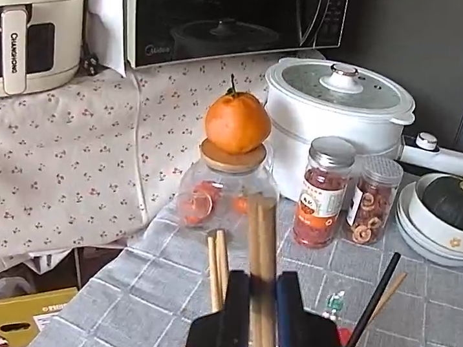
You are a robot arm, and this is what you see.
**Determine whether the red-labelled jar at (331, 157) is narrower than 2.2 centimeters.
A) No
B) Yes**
A

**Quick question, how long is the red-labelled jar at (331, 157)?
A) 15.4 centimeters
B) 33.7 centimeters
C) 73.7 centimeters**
A

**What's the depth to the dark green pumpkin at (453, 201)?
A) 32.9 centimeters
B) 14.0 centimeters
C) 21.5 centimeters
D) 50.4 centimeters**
D

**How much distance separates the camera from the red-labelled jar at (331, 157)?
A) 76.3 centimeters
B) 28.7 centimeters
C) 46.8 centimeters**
C

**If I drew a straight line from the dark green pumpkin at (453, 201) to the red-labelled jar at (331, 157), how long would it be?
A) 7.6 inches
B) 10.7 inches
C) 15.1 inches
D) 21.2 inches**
A

